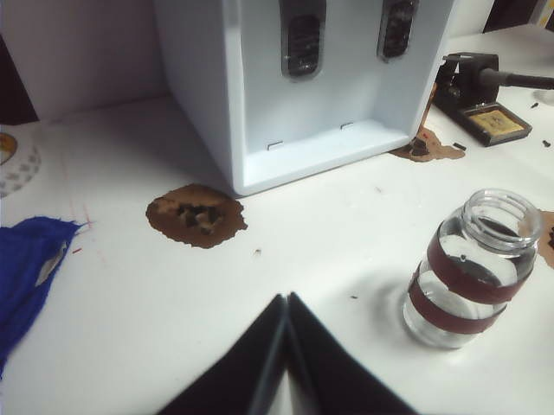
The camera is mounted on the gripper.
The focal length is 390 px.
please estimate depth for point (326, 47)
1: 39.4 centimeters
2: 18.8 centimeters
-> 1
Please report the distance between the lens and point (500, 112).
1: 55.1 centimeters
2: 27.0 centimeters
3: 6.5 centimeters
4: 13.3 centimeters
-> 1
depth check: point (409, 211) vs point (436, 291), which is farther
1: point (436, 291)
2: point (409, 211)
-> 2
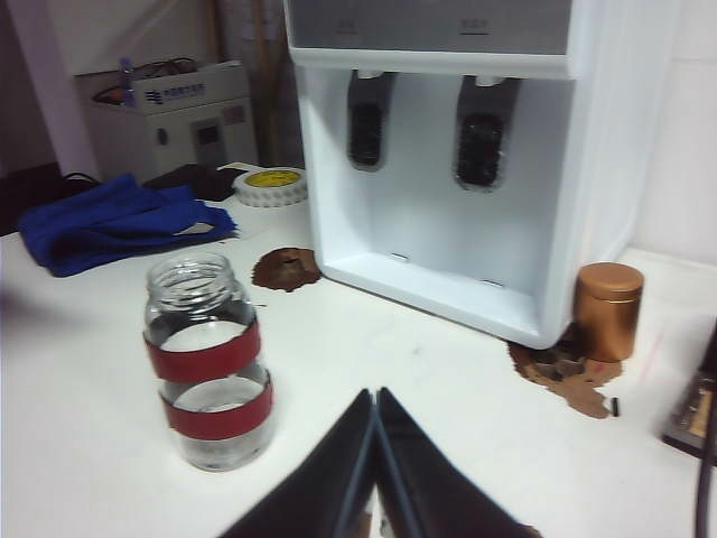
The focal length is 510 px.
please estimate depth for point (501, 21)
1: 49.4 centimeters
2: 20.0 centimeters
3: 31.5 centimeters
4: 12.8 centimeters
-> 3
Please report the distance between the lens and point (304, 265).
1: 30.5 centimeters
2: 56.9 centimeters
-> 2
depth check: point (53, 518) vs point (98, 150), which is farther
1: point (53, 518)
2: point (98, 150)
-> 2
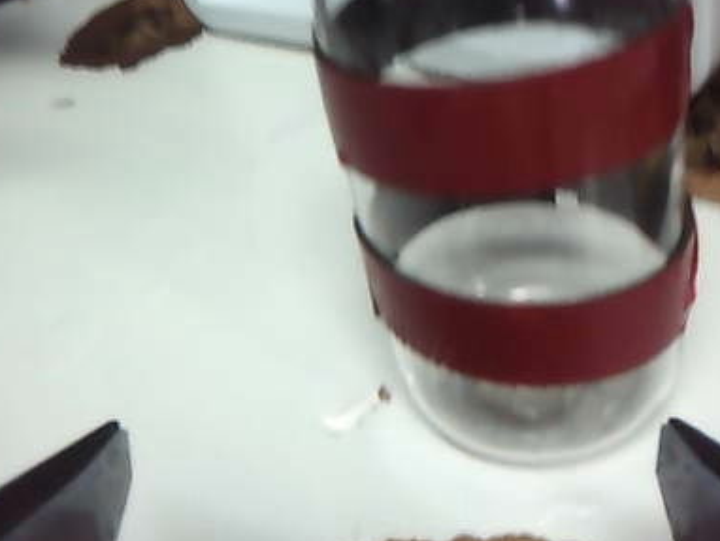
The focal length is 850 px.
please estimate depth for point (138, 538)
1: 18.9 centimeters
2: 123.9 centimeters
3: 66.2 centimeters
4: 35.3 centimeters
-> 1
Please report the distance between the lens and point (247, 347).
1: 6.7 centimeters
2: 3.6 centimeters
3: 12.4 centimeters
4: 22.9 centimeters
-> 4
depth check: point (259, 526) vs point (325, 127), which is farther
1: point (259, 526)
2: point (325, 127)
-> 2
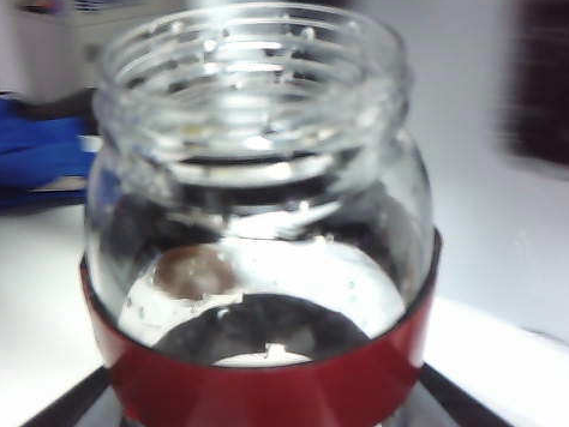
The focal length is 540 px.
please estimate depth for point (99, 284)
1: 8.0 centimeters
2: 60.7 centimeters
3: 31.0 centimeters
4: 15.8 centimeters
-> 1
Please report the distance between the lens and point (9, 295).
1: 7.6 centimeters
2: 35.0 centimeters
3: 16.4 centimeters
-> 2
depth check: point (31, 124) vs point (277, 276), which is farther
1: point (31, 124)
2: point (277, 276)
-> 1
